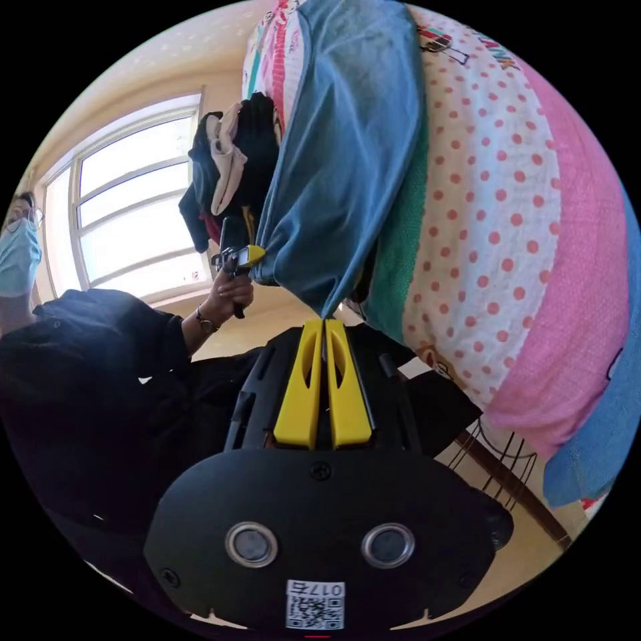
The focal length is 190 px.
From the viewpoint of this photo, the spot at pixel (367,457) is 4.7 cm away.
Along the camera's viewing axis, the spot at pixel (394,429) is 6.0 cm out.
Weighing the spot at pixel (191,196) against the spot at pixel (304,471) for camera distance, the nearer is the spot at pixel (304,471).
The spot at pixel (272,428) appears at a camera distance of 6.1 cm.
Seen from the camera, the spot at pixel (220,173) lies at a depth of 41.6 cm.
